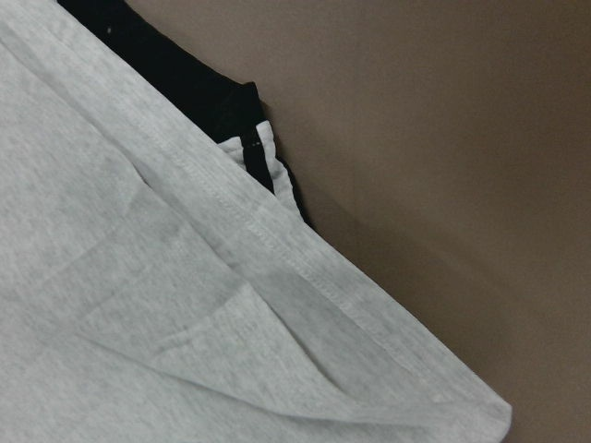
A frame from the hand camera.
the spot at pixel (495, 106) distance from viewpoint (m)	0.20
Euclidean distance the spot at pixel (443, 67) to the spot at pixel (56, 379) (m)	0.26
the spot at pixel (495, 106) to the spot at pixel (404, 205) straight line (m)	0.06
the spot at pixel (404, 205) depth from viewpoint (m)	0.21
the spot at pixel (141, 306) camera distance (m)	0.22
